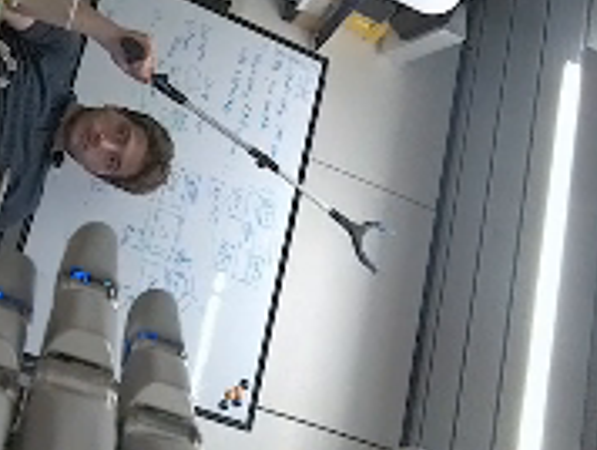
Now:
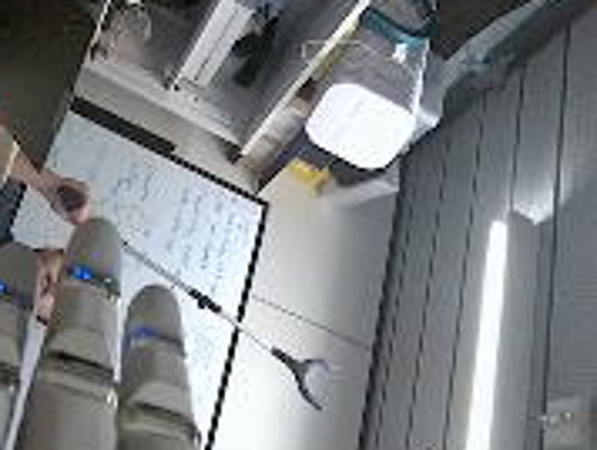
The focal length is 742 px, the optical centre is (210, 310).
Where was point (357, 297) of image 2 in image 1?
[418, 155]
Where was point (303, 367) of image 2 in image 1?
[361, 230]
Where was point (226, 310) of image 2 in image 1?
[286, 171]
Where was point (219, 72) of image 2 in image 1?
out of view
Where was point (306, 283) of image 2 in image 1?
[366, 143]
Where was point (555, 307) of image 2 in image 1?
out of view
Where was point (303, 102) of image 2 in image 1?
out of view
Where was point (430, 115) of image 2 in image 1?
out of view
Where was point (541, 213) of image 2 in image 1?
out of view
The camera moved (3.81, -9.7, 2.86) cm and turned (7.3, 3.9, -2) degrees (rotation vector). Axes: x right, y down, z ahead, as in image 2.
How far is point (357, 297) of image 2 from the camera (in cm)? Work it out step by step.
Same point in image 1: (418, 155)
Lens distortion: small, but non-square pixels can throw off triangulation
Depth ≈ 281.6 cm
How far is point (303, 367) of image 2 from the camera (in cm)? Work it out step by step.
Same point in image 1: (361, 230)
Lens distortion: small, but non-square pixels can throw off triangulation
Depth ≈ 262.0 cm
